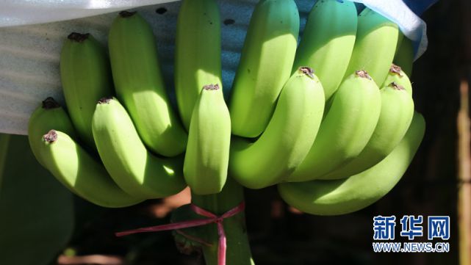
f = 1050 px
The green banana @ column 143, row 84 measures 47 mm across.
